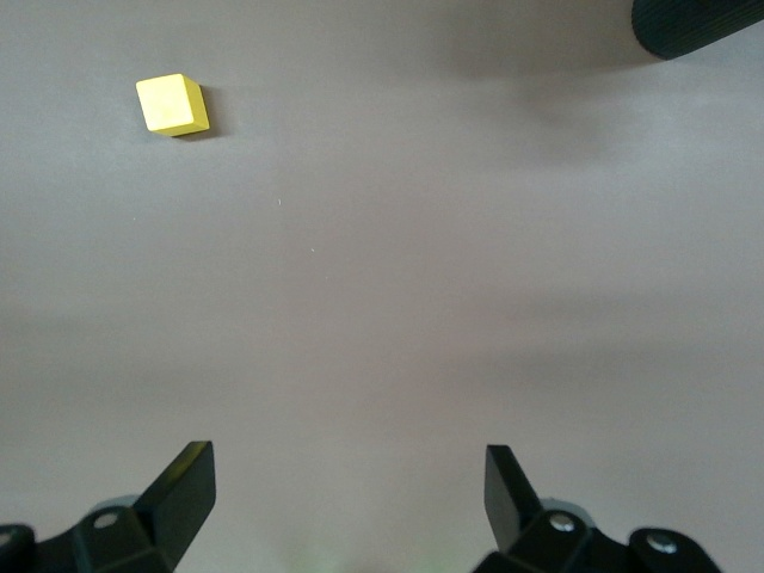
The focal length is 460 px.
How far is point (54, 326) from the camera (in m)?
0.568
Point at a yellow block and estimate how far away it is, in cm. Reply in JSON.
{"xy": [171, 98], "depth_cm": 46.4}
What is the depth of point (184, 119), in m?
0.469
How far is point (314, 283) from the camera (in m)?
0.562
